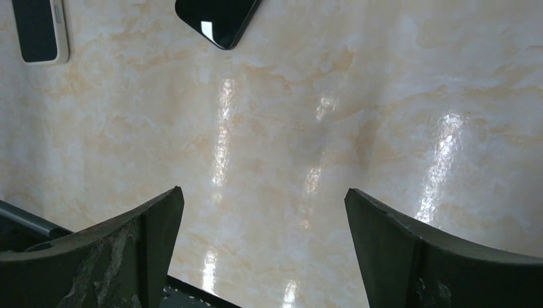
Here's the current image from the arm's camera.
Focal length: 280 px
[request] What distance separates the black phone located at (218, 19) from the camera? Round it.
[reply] About 25 cm
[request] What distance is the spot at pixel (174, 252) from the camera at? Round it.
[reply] About 34 cm
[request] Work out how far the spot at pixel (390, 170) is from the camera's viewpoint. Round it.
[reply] About 23 cm
